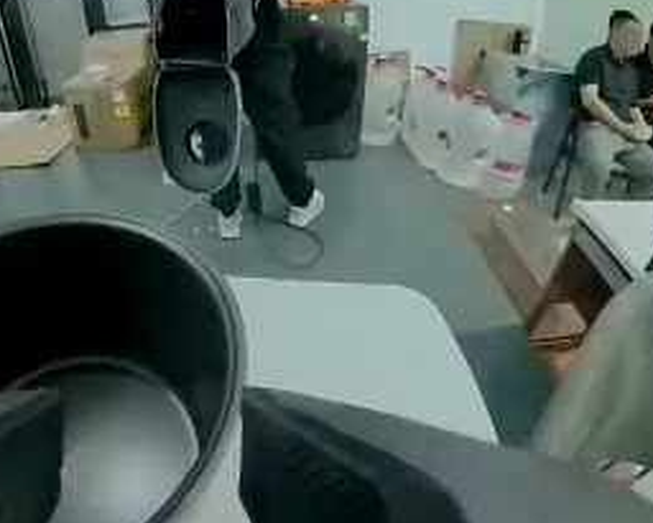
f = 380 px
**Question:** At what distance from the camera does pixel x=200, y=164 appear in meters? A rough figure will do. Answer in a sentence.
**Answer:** The depth is 1.2 m.

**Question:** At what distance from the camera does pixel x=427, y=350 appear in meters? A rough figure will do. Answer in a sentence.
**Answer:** The depth is 0.4 m.

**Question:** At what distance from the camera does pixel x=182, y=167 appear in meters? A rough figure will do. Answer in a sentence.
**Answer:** The depth is 1.2 m.

